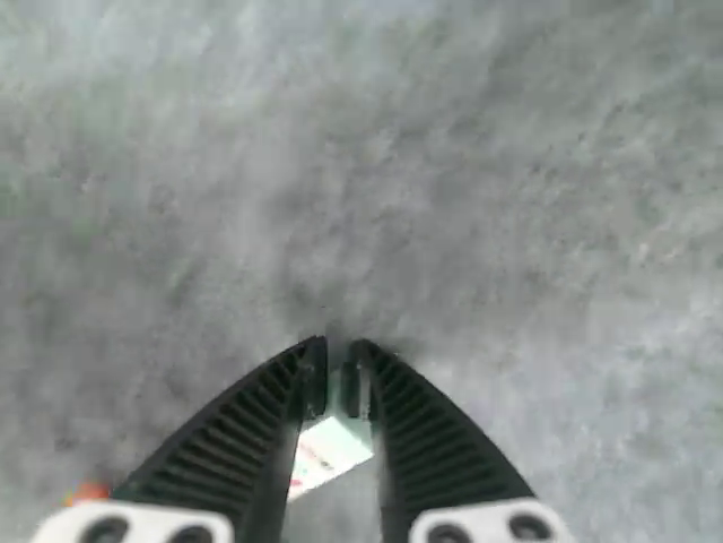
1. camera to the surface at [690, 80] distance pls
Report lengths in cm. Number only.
10
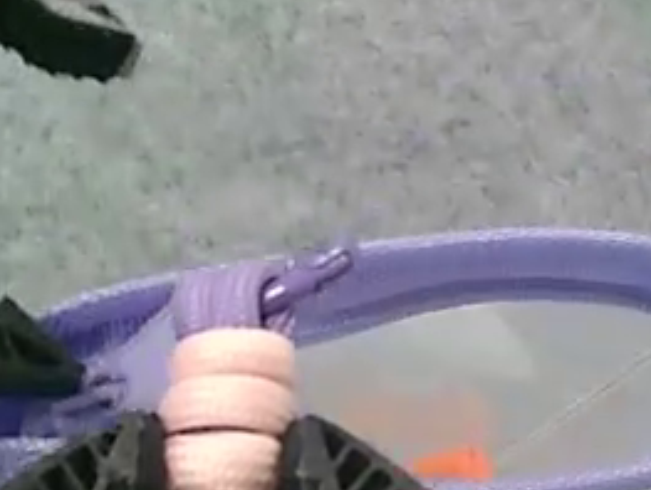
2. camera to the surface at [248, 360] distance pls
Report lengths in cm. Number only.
14
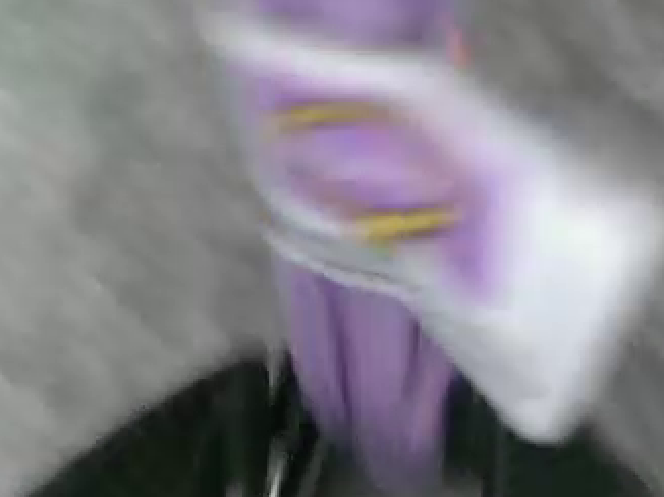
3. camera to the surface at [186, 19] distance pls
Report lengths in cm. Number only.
13
